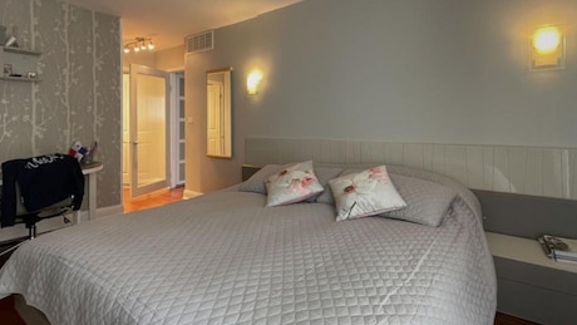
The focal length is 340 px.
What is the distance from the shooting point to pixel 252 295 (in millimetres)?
1051

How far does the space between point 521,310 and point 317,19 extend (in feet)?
9.40

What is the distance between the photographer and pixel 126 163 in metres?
6.12

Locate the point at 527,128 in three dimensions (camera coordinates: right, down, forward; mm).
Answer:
(1608, -228, 2147)

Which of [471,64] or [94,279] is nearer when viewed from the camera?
[94,279]

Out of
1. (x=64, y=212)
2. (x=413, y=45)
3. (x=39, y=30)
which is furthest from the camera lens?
(x=39, y=30)

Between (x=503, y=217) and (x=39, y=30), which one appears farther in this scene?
(x=39, y=30)

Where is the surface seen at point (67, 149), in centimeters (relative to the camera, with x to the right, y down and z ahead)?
(-239, -14, 400)

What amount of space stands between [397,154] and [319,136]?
854 millimetres

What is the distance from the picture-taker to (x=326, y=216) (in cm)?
203

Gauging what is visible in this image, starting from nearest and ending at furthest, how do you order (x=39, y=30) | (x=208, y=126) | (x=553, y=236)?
(x=553, y=236) < (x=39, y=30) < (x=208, y=126)

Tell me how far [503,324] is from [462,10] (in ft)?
6.87

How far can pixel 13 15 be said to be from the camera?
11.6 ft

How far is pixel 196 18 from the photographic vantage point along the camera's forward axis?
13.5 ft

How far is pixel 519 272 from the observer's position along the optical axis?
5.90 feet

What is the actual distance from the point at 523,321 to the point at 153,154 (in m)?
5.41

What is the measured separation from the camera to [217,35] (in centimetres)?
444

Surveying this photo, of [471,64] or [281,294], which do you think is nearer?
[281,294]

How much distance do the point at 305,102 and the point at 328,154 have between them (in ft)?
2.02

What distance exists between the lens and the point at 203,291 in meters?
1.09

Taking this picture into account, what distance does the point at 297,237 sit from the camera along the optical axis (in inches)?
63.1

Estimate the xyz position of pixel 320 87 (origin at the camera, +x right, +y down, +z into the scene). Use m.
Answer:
(0.32, -0.74, 3.32)

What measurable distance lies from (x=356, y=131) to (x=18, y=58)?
131 inches
